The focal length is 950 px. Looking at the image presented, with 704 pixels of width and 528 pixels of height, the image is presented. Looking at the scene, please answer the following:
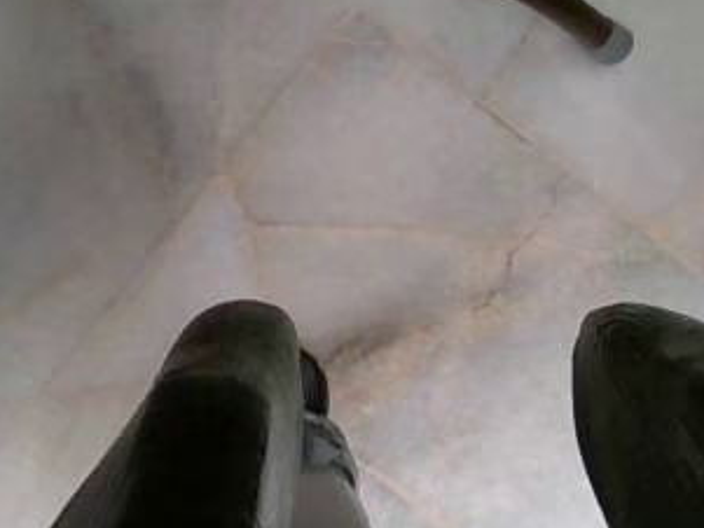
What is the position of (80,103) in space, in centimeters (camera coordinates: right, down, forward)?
(-18.4, -10.9, 62.8)

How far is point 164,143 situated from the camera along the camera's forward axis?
0.629m

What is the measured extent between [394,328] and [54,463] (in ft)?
0.803

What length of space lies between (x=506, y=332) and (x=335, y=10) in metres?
0.245

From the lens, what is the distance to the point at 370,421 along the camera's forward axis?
2.049 ft

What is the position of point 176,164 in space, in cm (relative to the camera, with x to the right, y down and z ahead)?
(-11.9, -6.7, 62.8)

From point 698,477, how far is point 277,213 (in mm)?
566

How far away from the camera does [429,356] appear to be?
2.060 feet

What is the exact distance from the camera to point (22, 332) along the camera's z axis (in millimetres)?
620

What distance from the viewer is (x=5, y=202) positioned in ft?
2.047

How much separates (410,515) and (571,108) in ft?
0.957

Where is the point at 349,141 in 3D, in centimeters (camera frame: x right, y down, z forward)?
(-0.2, -8.2, 63.3)

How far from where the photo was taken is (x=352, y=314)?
62.8 centimetres

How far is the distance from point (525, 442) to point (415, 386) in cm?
8.1

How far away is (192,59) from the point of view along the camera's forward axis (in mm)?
632

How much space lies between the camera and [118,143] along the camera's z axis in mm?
628

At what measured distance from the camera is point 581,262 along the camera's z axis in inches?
24.96

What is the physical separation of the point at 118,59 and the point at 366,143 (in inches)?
6.99
